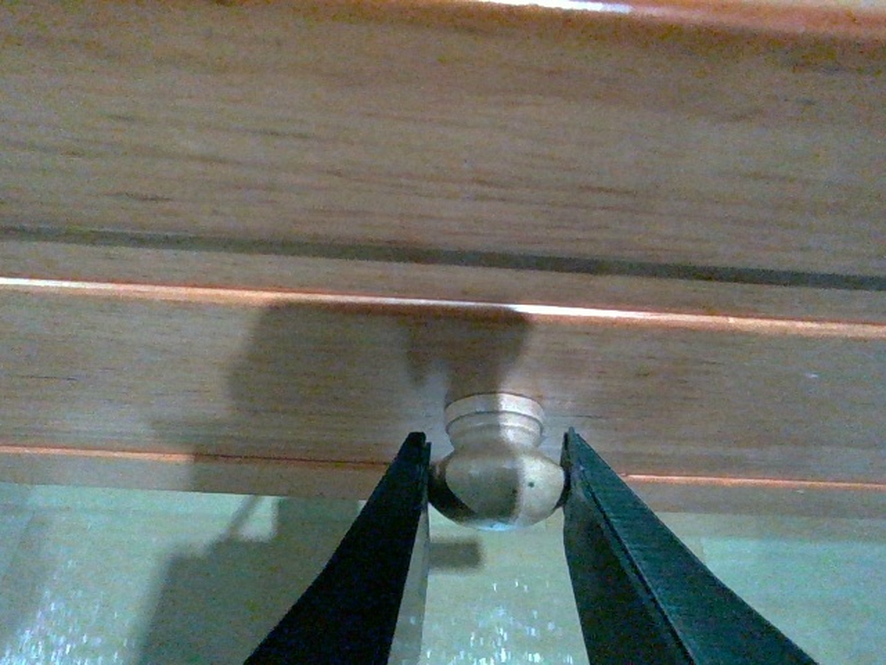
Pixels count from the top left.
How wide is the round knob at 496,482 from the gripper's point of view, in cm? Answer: 1.9 centimetres
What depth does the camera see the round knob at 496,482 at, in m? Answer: 0.086 metres
